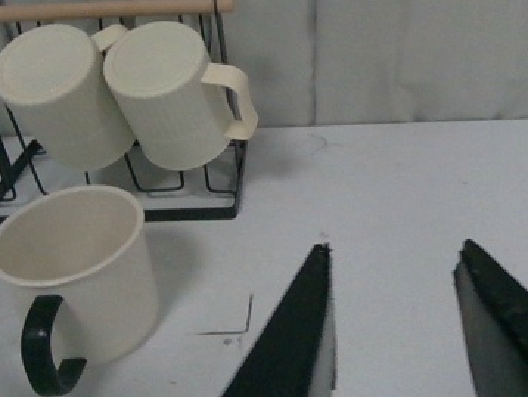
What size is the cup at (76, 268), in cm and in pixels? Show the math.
Physical size ≈ 11.7 cm
Opposite edges: (51, 194), (107, 360)
Apparent size = √((107 - 51)² + (360 - 194)²) = 175 px
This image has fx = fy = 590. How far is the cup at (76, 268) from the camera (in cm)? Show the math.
Distance = focal length · physical size / apparent size = 590 · 11.7 / 175 = 39.4 cm
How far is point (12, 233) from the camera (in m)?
0.377
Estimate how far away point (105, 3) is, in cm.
46.0
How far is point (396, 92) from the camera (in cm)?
61.2
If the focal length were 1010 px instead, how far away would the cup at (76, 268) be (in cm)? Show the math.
Distance = focal length · physical size / apparent size = 1010 · 11.7 / 175 = 67.5 cm
